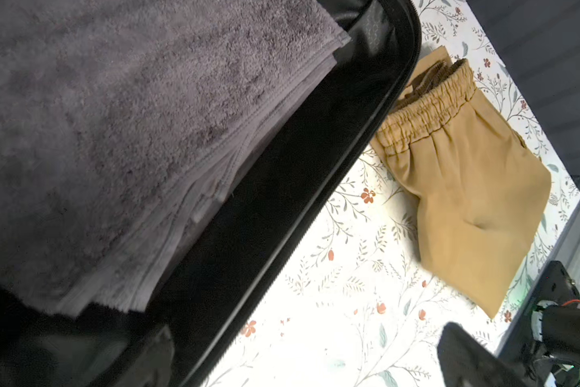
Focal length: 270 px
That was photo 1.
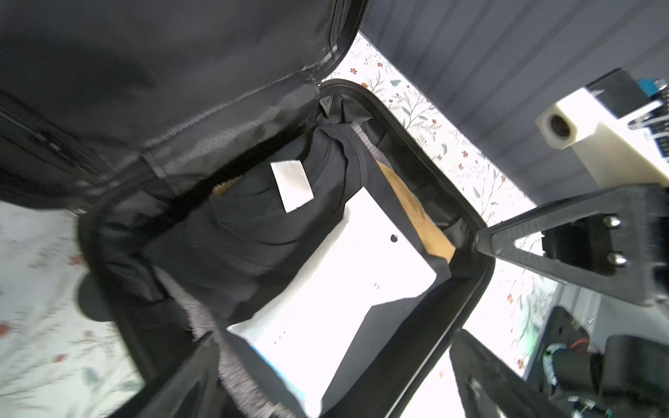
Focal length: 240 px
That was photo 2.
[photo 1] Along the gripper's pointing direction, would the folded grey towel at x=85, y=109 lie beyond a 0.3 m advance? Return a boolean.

false

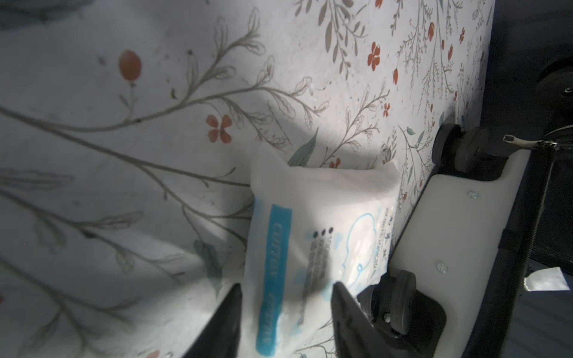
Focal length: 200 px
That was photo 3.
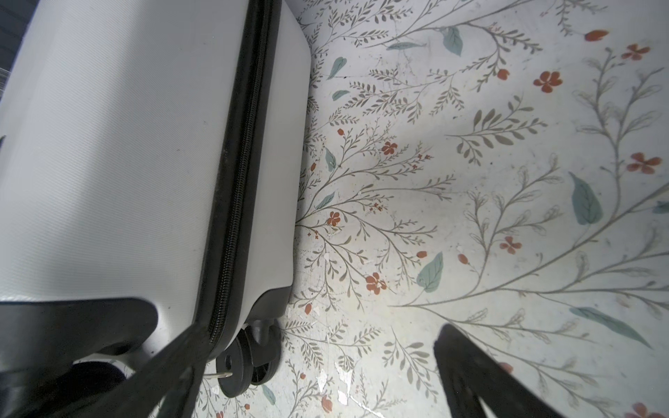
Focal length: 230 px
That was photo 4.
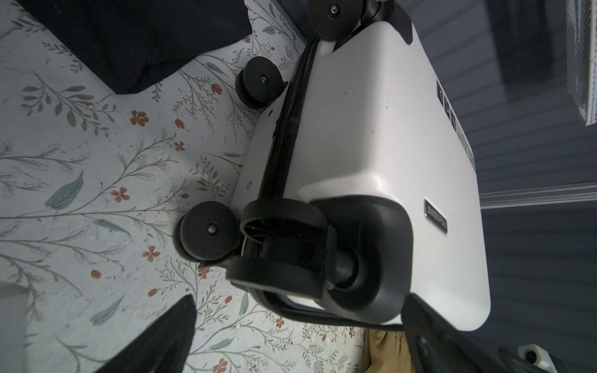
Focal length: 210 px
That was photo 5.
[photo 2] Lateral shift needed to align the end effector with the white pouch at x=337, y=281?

right: 0.004 m

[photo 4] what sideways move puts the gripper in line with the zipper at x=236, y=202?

left: 0.064 m

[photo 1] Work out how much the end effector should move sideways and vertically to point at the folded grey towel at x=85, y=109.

left: 0.140 m / up: 0.049 m

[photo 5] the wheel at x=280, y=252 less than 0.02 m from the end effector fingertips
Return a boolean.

false

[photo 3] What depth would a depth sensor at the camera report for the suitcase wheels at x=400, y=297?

0.193 m

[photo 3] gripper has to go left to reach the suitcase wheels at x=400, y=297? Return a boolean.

false

